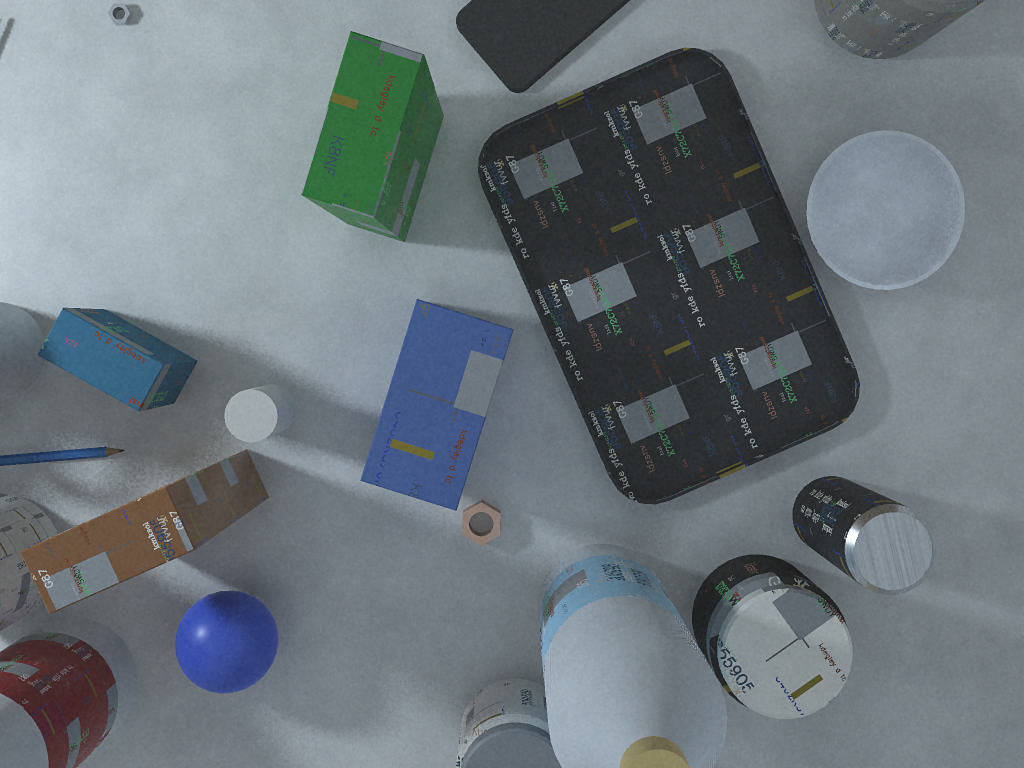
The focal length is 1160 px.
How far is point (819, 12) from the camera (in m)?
0.77
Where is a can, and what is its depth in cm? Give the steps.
Pixel: (865, 534)
Opposite edges: (844, 572), (882, 496)
Apparent span = sqrt((882 - 844)^2 + (572 - 496)^2) = 85 px
Physical span: about 5.1 cm
Distance from the camera = focal length * physical span / apparent span = 1160 * 5.1 / 85 = 69.6 cm
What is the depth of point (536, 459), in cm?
79.7
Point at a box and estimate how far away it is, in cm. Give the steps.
Pixel: (436, 404)
Opposite edges: (407, 495), (465, 314)
Apparent span = sqrt((465 - 407)^2 + (495 - 314)^2) = 190 px
Physical span: about 11.8 cm
Distance from the camera = focal length * physical span / apparent span = 1160 * 11.8 / 190 = 72.0 cm
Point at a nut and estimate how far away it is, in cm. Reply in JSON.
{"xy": [114, 12], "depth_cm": 77.8}
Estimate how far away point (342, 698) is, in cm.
80.5
